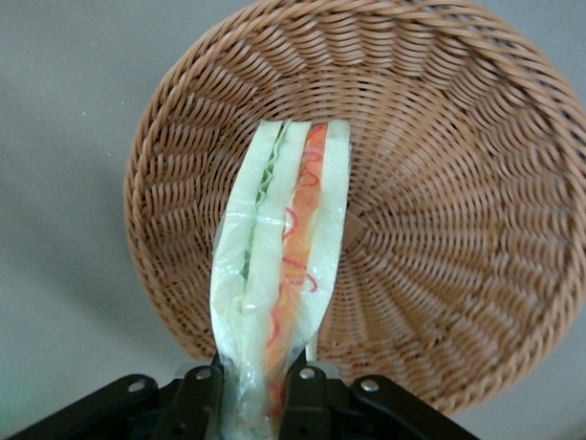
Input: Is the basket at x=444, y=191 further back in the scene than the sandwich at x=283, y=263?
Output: yes
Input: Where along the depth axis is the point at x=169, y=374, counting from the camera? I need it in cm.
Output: It's 36.3 centimeters away.
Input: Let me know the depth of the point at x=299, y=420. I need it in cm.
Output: Estimated at 8.8 centimeters.
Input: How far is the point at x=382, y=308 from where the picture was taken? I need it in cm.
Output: Roughly 28.7 centimeters.
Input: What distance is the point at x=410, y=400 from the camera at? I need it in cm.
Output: 10.2 centimeters.
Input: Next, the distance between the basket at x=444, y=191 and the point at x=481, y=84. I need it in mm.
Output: 71 millimeters
